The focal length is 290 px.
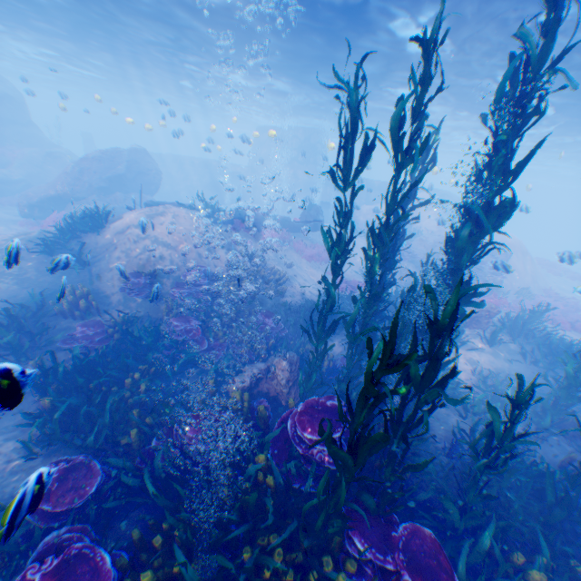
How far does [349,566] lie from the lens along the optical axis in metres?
3.86

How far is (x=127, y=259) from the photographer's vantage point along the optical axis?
11.2 meters

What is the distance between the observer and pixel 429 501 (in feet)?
18.5

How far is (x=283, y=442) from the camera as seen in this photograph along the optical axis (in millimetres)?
5539

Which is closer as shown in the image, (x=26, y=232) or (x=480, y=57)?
(x=26, y=232)

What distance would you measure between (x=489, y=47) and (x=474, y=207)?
14186 millimetres

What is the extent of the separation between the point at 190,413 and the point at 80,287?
6922 mm

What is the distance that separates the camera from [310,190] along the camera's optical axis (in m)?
19.9

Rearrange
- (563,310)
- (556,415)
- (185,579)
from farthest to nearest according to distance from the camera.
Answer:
(563,310)
(556,415)
(185,579)

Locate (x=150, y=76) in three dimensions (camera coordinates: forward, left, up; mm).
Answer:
(29141, 14069, 21446)

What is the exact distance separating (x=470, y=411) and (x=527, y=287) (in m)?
17.8

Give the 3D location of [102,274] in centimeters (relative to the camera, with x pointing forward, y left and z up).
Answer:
(1096, 711, 60)

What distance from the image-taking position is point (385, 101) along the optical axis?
24.7m

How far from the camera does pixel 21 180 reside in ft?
82.8

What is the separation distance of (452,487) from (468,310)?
796 centimetres

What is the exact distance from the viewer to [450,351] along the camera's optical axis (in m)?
11.2

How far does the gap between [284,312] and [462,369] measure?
7198 millimetres

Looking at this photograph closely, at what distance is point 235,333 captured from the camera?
9.70m

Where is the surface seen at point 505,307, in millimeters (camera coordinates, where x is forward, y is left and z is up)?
(17078, -12622, -987)

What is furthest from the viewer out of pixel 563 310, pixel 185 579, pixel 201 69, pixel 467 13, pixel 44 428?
pixel 201 69

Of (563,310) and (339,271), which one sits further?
(563,310)

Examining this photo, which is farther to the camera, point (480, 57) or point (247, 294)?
point (480, 57)

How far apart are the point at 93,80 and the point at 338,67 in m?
33.6
